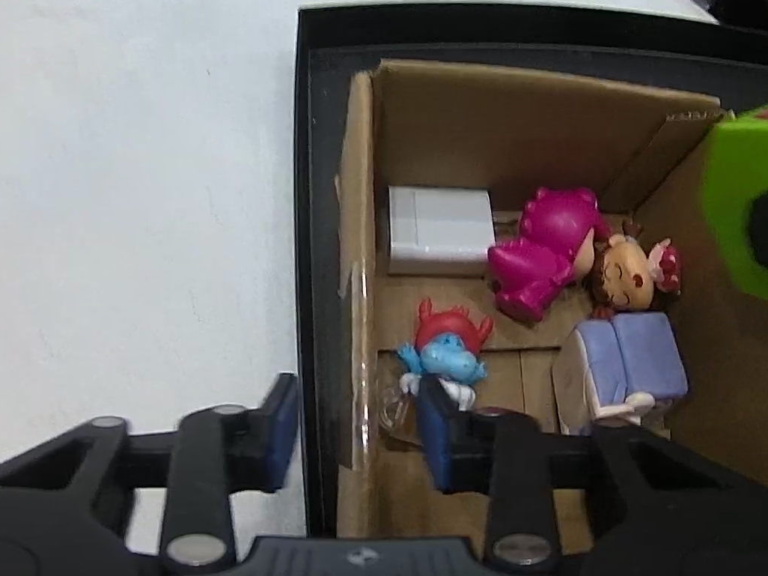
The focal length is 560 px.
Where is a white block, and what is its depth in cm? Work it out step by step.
Pixel: (437, 242)
Endpoints: (389, 230), (494, 233)
Size in the image = √((494 − 389)² + (233 − 230)²) = 105 px
Physical size ≈ 4.6 cm
Distance from the camera = focal length × physical size / size in the image = 560 × 4.6 / 105 = 24.5 cm
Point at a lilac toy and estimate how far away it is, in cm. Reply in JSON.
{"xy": [628, 362], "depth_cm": 19.4}
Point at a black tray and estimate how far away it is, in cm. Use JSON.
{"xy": [304, 203], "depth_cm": 26.5}
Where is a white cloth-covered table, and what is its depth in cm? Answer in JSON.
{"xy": [30, 173], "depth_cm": 28.8}
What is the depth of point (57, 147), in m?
0.296
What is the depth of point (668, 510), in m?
0.062
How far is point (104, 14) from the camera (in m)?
0.345
